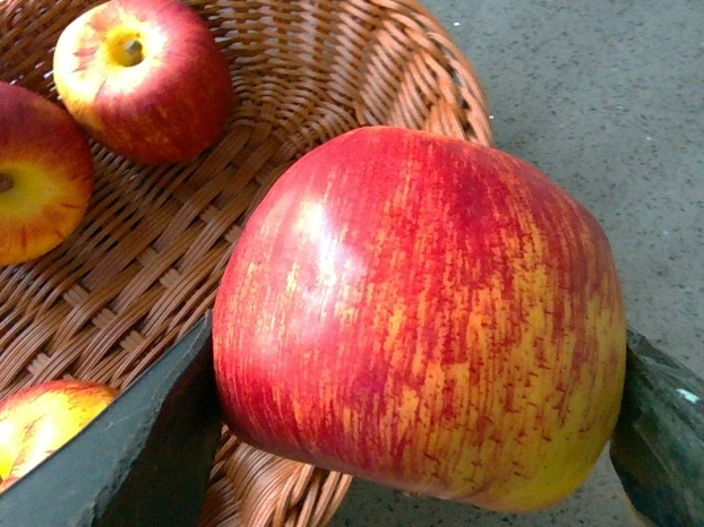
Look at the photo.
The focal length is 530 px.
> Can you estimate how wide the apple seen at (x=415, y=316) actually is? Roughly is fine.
~6cm
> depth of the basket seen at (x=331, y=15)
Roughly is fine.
~25cm
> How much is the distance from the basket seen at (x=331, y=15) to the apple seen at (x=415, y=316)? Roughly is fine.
~21cm
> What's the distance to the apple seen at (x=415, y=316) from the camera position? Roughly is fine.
~7cm
